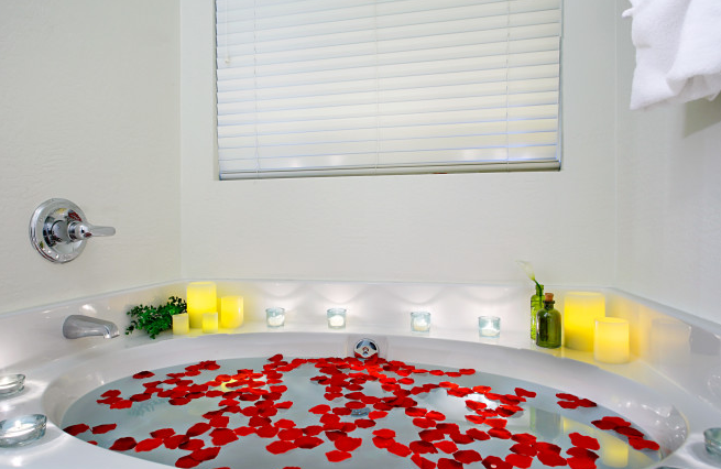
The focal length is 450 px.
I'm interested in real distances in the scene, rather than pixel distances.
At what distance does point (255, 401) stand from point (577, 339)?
105 centimetres

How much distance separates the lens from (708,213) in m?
1.11

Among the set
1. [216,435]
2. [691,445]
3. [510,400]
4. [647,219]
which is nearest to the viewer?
[691,445]

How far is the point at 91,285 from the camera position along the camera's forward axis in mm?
1587

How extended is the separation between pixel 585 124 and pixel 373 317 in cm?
112

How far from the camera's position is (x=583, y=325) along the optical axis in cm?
149

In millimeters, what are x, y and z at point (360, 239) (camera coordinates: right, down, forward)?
(-2, 23, 1938)

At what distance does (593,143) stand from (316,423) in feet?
4.74

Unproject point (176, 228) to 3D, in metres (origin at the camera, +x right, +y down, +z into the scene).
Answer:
(-0.86, -0.03, 2.09)

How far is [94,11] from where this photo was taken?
5.37 ft

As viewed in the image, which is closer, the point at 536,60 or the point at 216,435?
the point at 216,435

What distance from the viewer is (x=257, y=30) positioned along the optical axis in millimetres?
2109

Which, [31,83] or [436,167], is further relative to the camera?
[436,167]

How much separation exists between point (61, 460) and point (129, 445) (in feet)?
0.86

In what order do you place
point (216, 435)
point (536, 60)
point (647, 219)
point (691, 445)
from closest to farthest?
point (691, 445) → point (216, 435) → point (647, 219) → point (536, 60)

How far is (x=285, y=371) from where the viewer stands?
4.92 ft

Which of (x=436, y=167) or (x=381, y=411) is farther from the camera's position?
(x=436, y=167)

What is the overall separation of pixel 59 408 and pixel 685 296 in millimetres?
1669

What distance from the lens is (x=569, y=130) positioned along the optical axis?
1.77m

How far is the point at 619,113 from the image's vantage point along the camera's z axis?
5.56 ft

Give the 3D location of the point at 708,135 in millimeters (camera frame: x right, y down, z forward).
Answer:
(830, -234, 1102)

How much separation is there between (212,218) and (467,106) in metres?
1.24

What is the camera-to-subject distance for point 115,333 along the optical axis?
132cm
